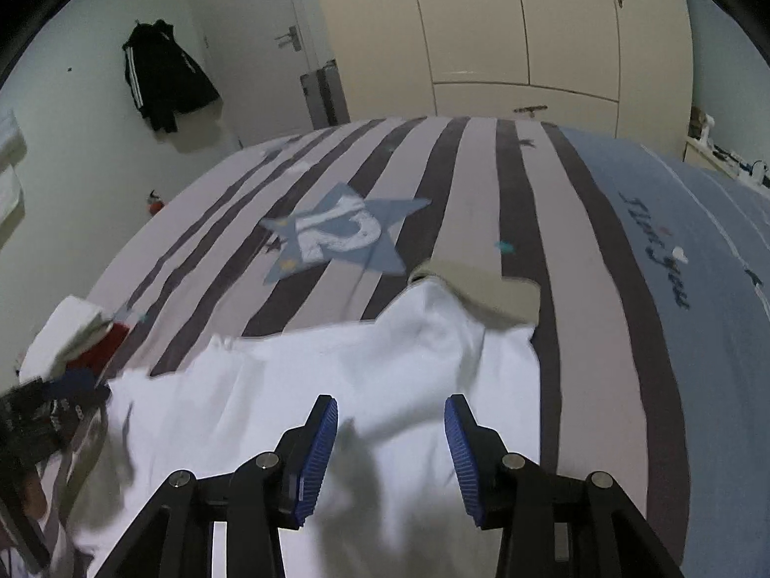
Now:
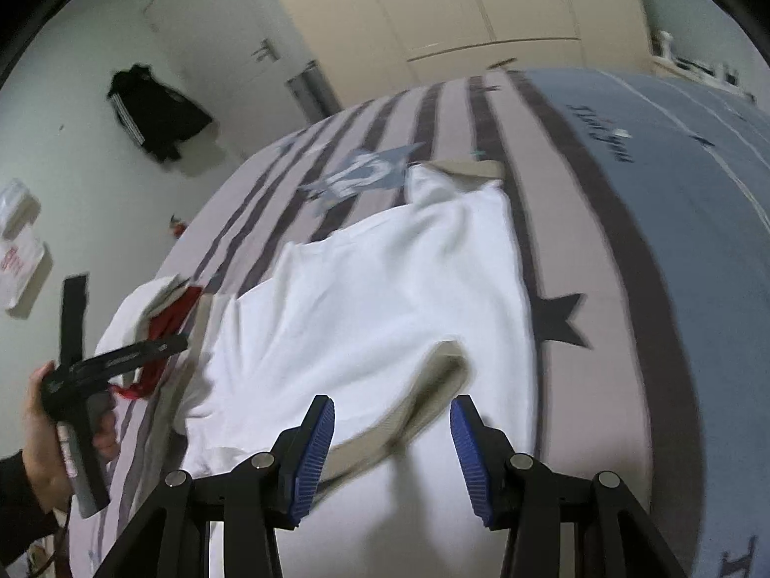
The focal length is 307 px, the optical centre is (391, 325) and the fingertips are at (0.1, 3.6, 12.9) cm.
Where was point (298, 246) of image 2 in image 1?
[226, 342]
